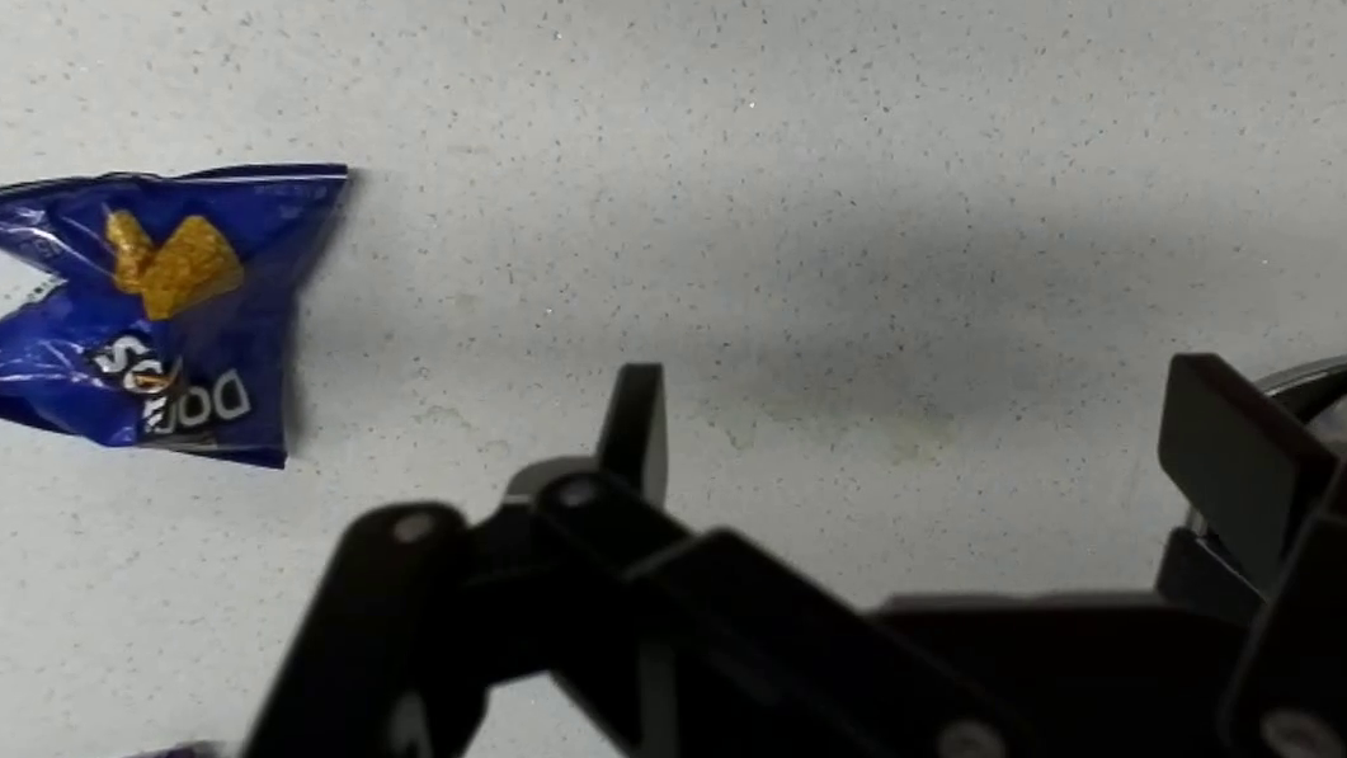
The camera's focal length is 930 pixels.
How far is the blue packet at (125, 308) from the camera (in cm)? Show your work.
True size ~ 10.9 cm
Opposite edges: (107, 446), (143, 173)
Size in pixels = sqrt((143 - 107)**2 + (446 - 173)**2) = 275 px
Depth = focal length * true size / size in pixels = 930 * 10.9 / 275 = 36.9 cm
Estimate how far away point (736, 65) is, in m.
0.412
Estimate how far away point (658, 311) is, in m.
0.449
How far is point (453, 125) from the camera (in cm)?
40.7
